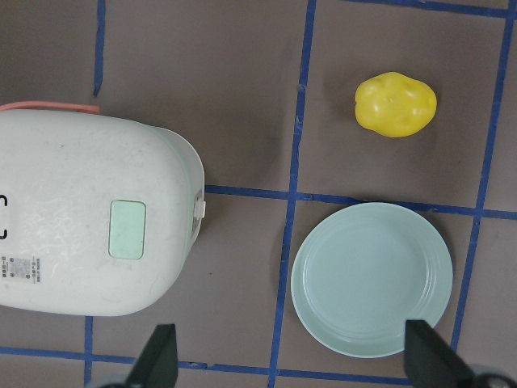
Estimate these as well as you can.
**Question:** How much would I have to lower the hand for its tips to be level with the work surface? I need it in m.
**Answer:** 0.311 m

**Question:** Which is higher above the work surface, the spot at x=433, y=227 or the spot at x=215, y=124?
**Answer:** the spot at x=433, y=227

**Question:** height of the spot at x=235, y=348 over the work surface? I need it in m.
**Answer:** 0.000 m

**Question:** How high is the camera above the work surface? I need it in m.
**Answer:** 0.460 m

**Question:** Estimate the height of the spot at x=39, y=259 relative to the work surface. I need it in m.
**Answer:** 0.187 m

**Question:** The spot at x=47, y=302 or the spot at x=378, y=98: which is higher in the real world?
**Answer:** the spot at x=47, y=302

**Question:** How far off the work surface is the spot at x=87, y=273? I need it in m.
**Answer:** 0.186 m

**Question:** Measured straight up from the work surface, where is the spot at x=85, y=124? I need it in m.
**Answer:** 0.178 m

